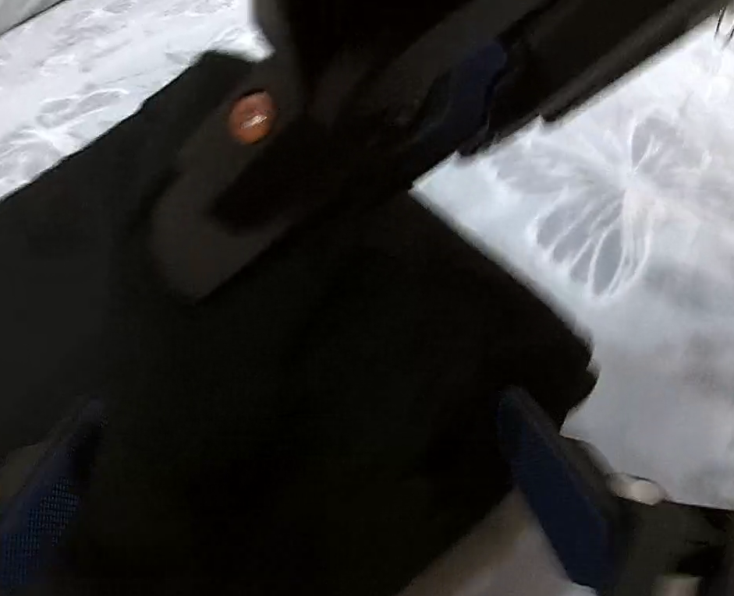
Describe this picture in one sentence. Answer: A blurry close-up shows dark black shapes, one with a shiny orange-brown round spot, over pale fabric with a winged pattern, with blue-padded gripper fingers at the lower edges.
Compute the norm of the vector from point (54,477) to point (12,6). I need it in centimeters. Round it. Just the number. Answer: 87
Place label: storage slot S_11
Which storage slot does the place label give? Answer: Slot S_11
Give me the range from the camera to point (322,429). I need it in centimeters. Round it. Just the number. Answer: 13
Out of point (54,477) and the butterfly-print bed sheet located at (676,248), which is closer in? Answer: point (54,477)
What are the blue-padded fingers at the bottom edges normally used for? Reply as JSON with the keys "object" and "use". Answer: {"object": "gripper fingers", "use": "grasping and holding things"}
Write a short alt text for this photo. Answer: Gripper fingers reaching toward a dark object above a pale patterned cloth.
